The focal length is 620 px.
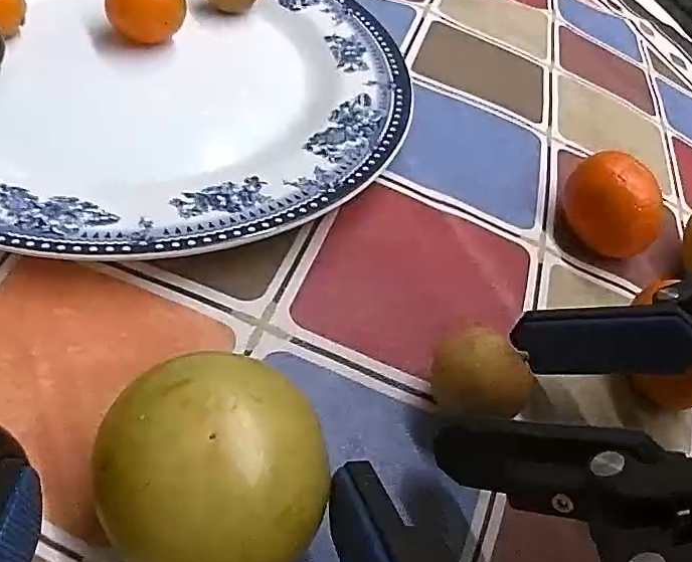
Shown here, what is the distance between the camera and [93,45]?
228 mm

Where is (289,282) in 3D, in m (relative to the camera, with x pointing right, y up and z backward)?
(-0.016, 0.000, -0.179)

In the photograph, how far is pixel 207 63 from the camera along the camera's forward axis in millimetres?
235

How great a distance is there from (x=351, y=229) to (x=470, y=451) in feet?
0.285

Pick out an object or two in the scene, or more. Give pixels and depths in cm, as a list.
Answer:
- white plate (132, 146): 19.4 cm
- big yellow-green fruit (210, 473): 10.0 cm

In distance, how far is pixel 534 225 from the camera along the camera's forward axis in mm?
225

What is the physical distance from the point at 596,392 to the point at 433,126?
0.123 m

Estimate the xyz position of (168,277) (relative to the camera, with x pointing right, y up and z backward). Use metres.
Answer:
(-0.050, 0.001, -0.169)

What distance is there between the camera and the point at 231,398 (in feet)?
0.349

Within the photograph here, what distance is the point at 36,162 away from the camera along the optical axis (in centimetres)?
17.9

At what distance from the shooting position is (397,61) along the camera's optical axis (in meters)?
0.244

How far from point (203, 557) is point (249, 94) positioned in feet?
0.576

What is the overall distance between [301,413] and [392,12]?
0.258 meters

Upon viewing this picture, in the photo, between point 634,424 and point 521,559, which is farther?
point 634,424

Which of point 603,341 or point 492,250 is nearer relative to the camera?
point 603,341

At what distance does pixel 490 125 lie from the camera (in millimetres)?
260

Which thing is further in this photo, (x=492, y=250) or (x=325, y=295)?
(x=492, y=250)

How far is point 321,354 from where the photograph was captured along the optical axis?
0.549 feet
